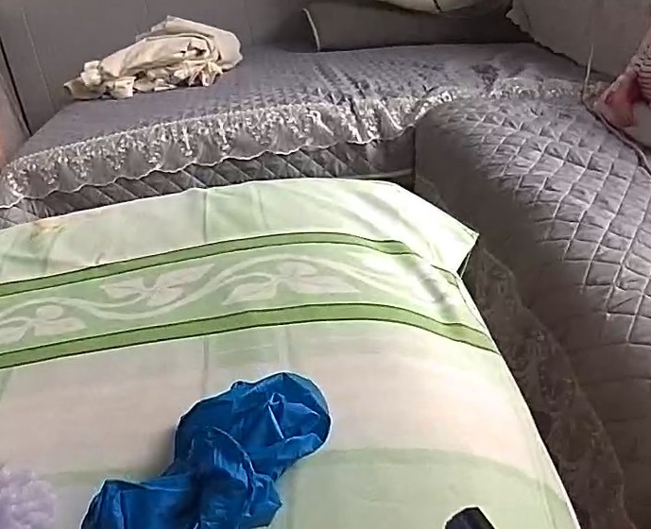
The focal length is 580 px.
Query: Please give distance of the green sheet at (123, 312) from the surface at (422, 350). (Unit: meters) Round it. Tell me briefly.
Result: I'd say 0.18 m.
Query: Compute the norm of the vector from the surface at (63, 219) to the surface at (308, 524). (Unit: meters) Round it. Tell me briefly.
Result: I'd say 0.38 m.
Query: Which has the larger depth value, the surface at (355, 276) or the surface at (377, 376)? Tell me briefly.
Result: My answer is the surface at (355, 276).
Query: what depth is the green sheet at (123, 312) at
(Unit: meters) Round it. Tell me briefly.
Result: Roughly 0.35 m.
Query: I'd like the distance from the camera to the surface at (422, 350). (Unit: meters) Round it. Tell me briefly.
Result: Roughly 0.30 m.
